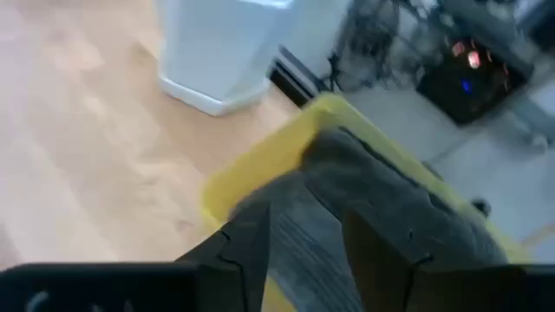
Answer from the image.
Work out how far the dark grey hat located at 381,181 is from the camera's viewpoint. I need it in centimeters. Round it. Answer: The dark grey hat located at 381,181 sits 24 cm from the camera.
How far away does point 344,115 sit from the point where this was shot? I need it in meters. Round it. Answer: The distance from the camera to point 344,115 is 0.29 m.
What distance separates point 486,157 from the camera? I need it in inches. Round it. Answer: Point 486,157 sits 78 in from the camera.
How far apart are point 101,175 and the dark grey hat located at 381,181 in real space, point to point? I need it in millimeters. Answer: The dark grey hat located at 381,181 lies at a distance from point 101,175 of about 243 mm.
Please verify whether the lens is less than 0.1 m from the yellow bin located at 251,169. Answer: no
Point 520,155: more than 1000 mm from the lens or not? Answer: yes
